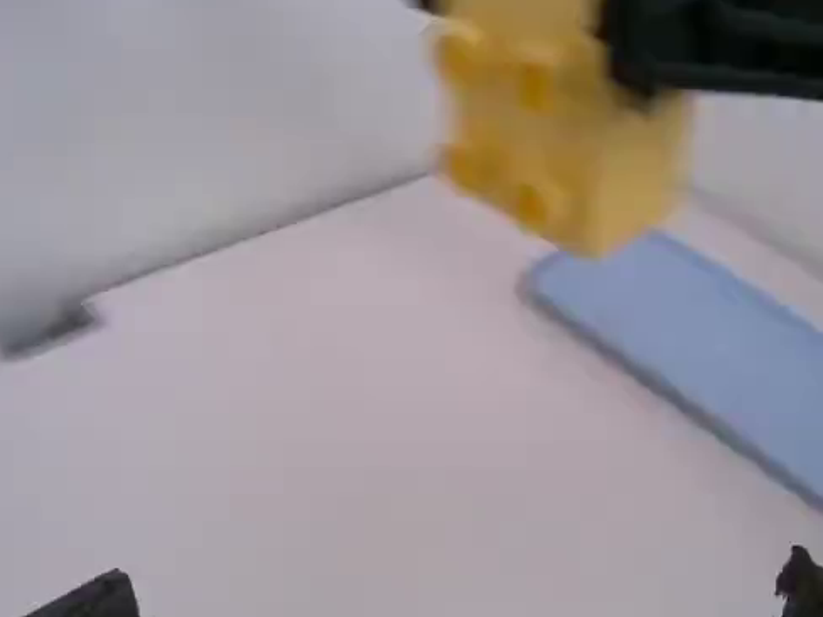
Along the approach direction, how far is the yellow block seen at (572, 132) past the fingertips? 0.017 m
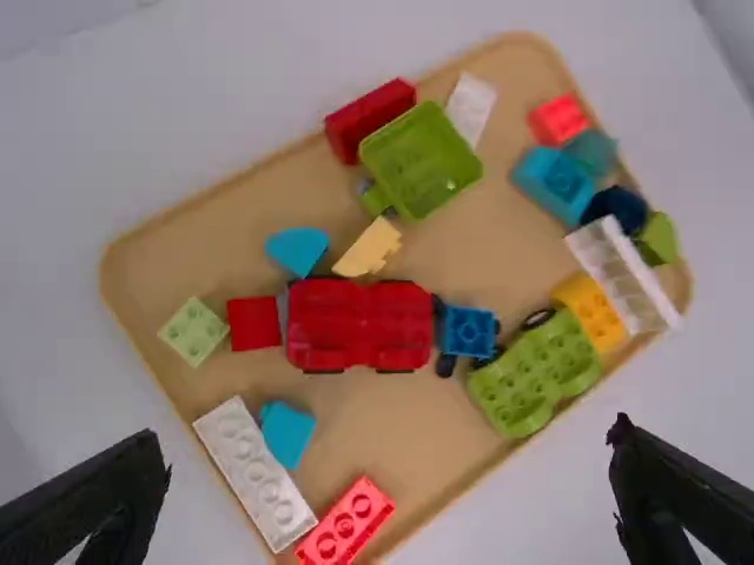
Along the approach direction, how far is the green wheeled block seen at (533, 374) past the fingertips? 0.190 m
